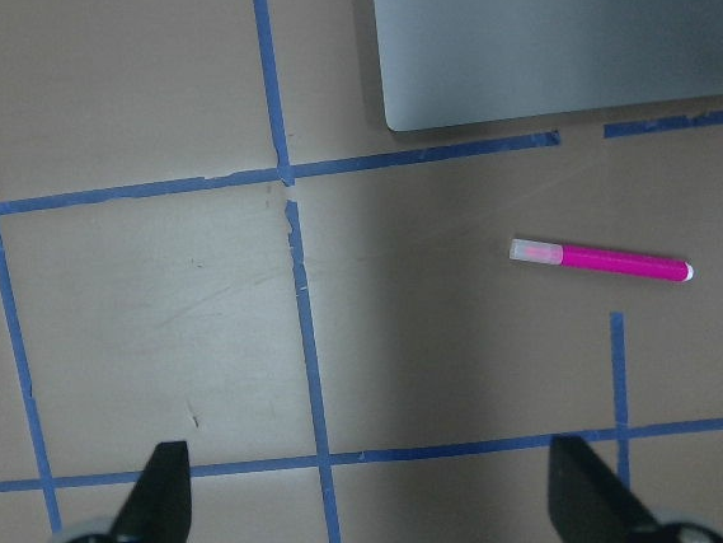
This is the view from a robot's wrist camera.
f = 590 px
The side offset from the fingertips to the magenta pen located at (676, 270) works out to 25.4 cm to the right.
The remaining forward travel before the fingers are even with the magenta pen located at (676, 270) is 27.9 cm.
